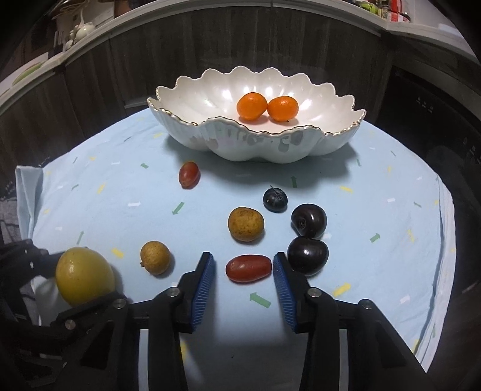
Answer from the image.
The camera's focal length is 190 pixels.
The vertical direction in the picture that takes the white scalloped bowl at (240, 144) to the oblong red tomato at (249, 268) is down.
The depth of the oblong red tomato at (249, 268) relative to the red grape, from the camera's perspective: closer.
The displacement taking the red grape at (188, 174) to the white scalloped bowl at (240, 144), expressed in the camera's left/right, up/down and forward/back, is 5.0 centimetres to the right, 1.9 centimetres up and 2.7 centimetres back.
